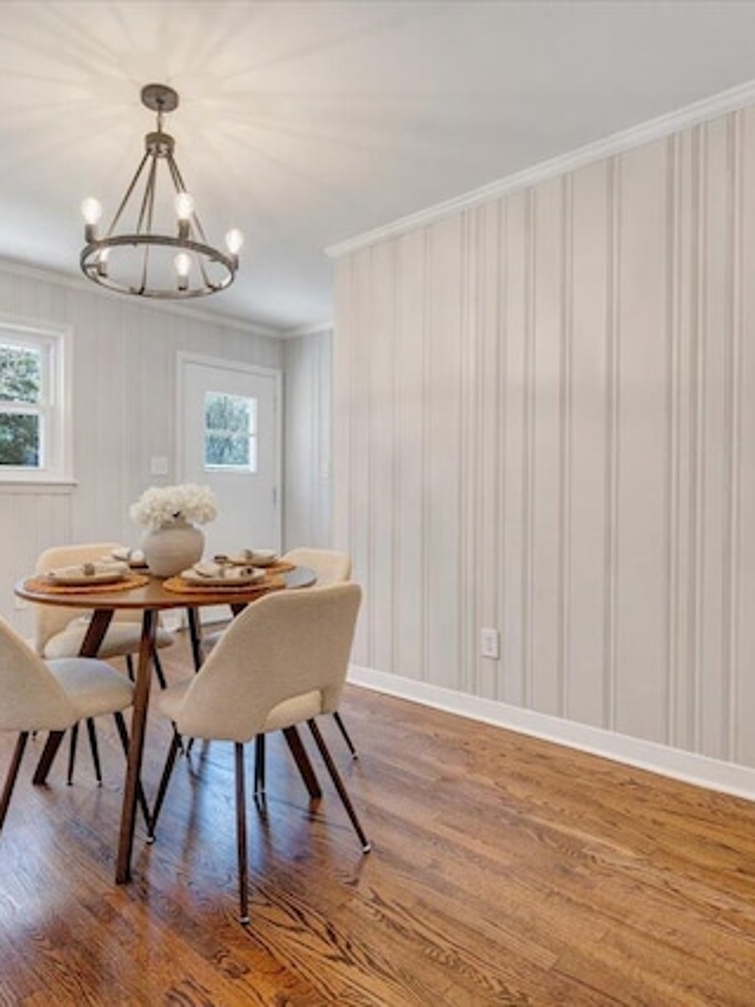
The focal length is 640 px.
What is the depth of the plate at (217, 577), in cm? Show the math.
Edges: (178, 576), (265, 575)
Physical size: about 25.9 cm
Apparent size = sqrt((265 - 178)^2 + (576 - 575)^2) = 87 px
Depth = focal length * physical size / apparent size = 640 * 25.9 / 87 = 190.5 cm
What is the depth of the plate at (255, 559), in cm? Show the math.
Edges: (224, 557), (279, 558)
Physical size: about 20.3 cm
Apparent size = sqrt((279 - 224)^2 + (558 - 557)^2) = 55 px
Depth = focal length * physical size / apparent size = 640 * 20.3 / 55 = 236.2 cm
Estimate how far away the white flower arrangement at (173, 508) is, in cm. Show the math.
Edges: (129, 510), (217, 503)
Physical size: about 28.8 cm
Apparent size = sqrt((217 - 129)^2 + (510 - 503)^2) = 88 px
Depth = focal length * physical size / apparent size = 640 * 28.8 / 88 = 209.5 cm
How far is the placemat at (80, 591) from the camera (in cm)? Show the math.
Edges: (16, 587), (148, 582)
Physical size: about 38.7 cm
Apparent size = sqrt((148 - 16)^2 + (587 - 582)^2) = 132 px
Depth = focal length * physical size / apparent size = 640 * 38.7 / 132 = 187.6 cm
